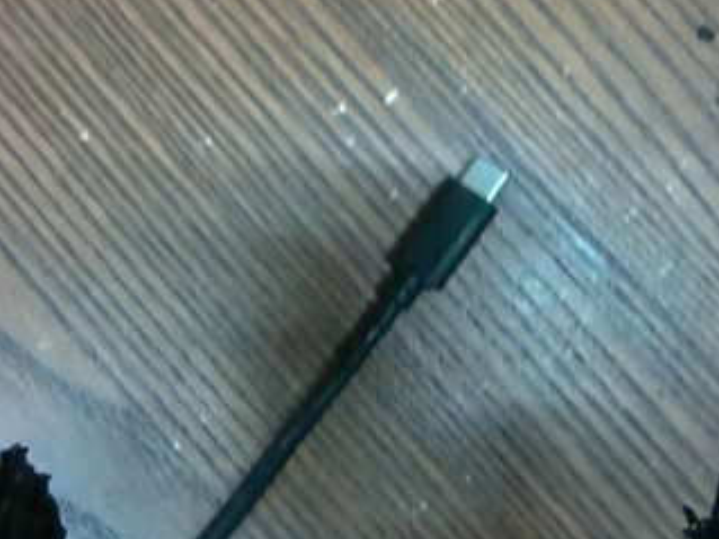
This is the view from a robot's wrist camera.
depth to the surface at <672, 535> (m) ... 0.144
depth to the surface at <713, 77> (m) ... 0.146
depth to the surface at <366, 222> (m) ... 0.147
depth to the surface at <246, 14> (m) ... 0.148
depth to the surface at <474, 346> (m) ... 0.145
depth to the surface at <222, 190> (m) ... 0.147
